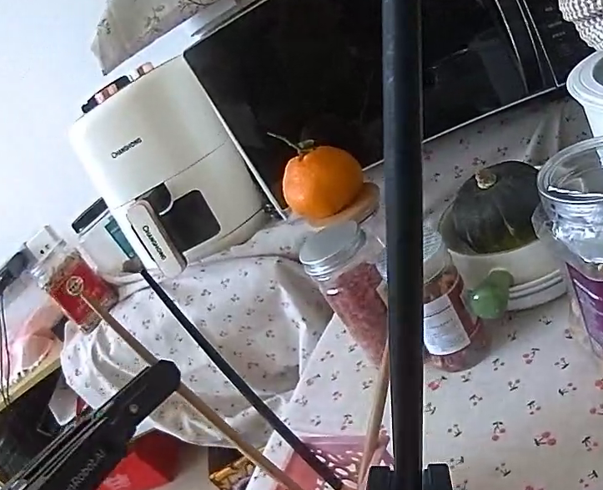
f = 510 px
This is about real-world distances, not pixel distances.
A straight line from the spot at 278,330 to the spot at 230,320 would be 3 inches long.
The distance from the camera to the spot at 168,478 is 42 inches.
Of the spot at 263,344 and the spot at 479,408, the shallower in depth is the spot at 479,408.
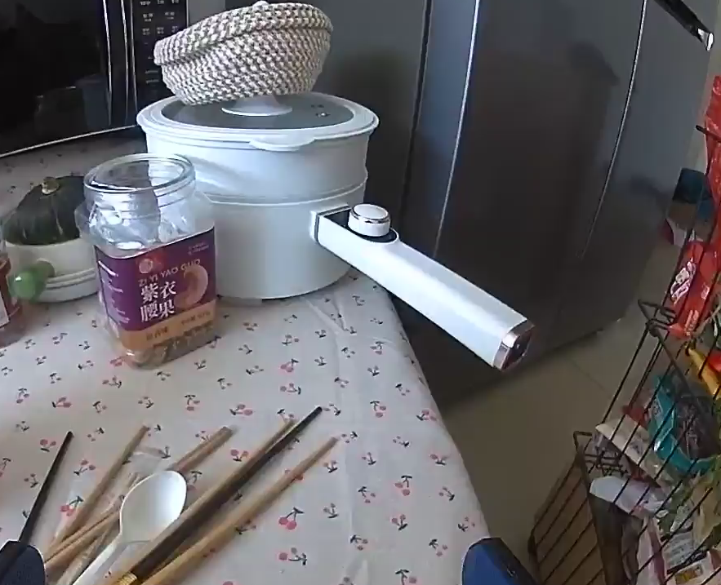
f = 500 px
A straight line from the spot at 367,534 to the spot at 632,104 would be 32 inches long.
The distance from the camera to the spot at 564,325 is 38 inches.
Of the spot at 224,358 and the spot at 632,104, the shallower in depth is the spot at 224,358.
